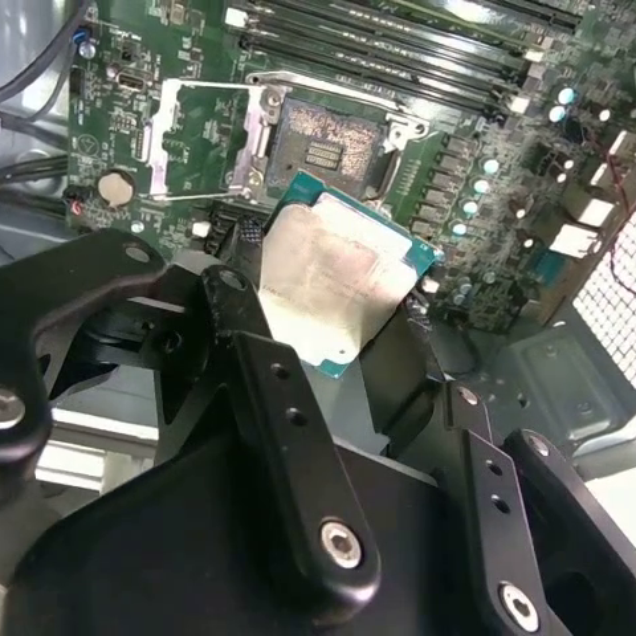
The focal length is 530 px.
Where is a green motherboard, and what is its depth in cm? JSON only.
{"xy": [456, 115], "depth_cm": 28.5}
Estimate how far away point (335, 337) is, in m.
0.154
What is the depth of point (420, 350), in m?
0.132
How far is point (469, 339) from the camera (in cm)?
35.4
